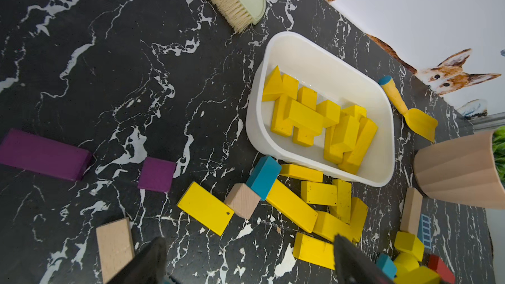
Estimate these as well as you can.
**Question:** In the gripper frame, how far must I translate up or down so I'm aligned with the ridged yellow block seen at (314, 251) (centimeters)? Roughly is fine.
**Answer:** 16 cm down

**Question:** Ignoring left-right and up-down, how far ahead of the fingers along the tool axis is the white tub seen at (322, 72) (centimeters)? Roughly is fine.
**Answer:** about 26 cm

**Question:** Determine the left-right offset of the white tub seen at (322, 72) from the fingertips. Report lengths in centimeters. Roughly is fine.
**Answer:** 11 cm right

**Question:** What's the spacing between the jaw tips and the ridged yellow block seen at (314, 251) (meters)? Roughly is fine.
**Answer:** about 0.21 m

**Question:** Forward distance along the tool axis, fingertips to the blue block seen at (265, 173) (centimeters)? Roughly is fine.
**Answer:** about 14 cm

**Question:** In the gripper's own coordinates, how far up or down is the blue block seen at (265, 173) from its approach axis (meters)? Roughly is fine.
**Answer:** 0.06 m down

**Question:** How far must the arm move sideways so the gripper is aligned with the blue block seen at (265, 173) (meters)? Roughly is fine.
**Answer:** 0.02 m right

